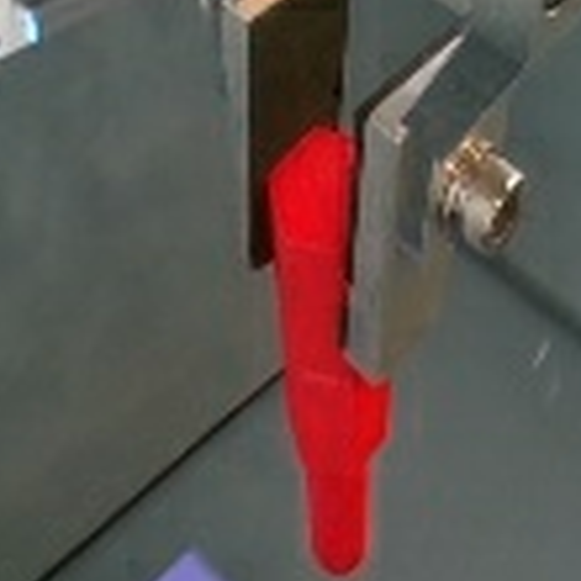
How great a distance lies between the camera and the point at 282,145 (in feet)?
0.47

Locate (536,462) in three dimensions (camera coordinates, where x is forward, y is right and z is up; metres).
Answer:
(0.553, 0.166, -0.087)

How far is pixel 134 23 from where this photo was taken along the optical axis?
0.54m

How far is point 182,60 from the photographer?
55.5cm

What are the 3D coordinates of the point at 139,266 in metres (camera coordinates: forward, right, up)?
(0.518, -0.093, 0.010)

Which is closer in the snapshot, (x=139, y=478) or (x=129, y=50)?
(x=139, y=478)

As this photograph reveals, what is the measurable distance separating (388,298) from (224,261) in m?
0.43

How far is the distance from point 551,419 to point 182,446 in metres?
0.26

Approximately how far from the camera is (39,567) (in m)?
0.46

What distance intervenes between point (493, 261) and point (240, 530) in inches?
11.59

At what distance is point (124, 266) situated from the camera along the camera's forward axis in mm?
512

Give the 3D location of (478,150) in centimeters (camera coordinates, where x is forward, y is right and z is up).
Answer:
(11.0, 2.4, 1.3)

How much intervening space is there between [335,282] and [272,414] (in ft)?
1.39

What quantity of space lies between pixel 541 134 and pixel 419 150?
59.8 centimetres

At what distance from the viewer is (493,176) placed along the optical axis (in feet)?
0.36

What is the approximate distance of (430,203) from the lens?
0.376ft

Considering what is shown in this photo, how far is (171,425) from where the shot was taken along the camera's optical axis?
51.8 centimetres

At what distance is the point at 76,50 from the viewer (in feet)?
1.68

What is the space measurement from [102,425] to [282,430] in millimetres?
123
